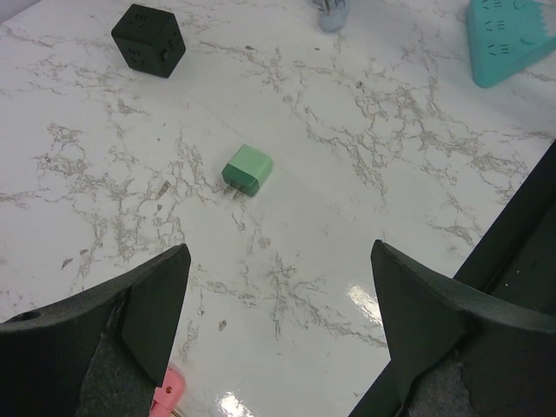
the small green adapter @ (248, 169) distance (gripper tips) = 23 centimeters
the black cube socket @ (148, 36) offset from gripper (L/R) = 16 centimeters to the left
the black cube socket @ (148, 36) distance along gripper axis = 34 centimeters
